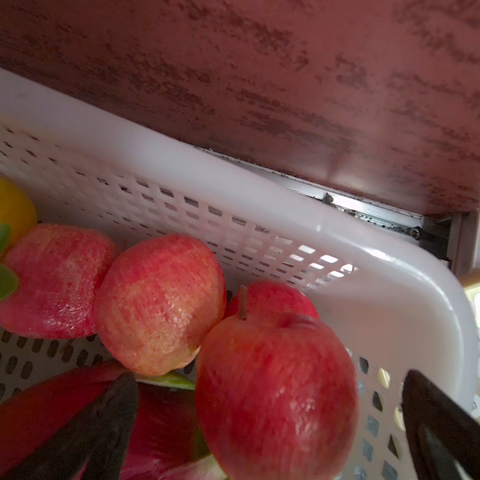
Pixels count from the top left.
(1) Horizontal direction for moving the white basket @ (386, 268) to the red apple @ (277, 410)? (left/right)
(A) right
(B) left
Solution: (B) left
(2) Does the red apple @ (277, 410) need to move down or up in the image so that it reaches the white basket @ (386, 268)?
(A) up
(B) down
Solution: (A) up
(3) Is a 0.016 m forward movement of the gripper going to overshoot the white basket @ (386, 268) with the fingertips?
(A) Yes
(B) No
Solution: (B) No
